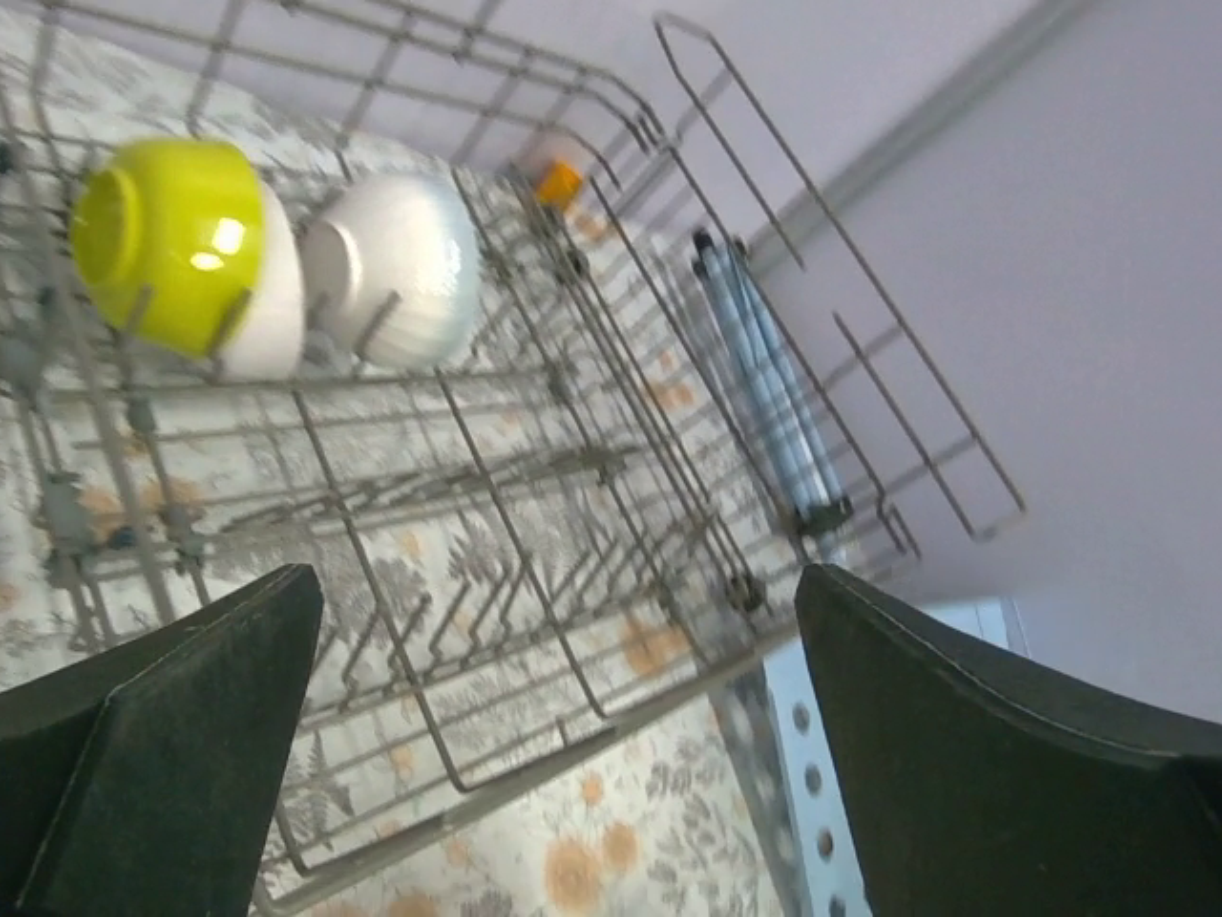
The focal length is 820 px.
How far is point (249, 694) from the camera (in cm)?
11.5
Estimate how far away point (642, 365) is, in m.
0.774
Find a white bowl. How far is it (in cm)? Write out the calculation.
Pixel: (388, 247)
Opposite edges: (391, 174), (391, 367)
Size in the image = 367 - 174 = 193 px
True size ≈ 10.7 cm
Depth = focal length × true size / size in the image = 820 × 10.7 / 193 = 45.5 cm
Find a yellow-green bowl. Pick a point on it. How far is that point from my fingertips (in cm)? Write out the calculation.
Where the fingertips would meet: at (562, 571), depth ≈ 14.9 cm
Yellow-green bowl: at (168, 209), depth ≈ 36.7 cm
Forward = object depth - fingertip depth = 36.7 - 14.9 = 21.8 cm
Right of the fingertips ≈ -18.0 cm
Down from the fingertips ≈ -13.5 cm
Distance = √(forward² + right² + down²) = √(21.8² + (-18.0)² + (-13.5)²) = 31.3 cm
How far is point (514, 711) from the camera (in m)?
0.505
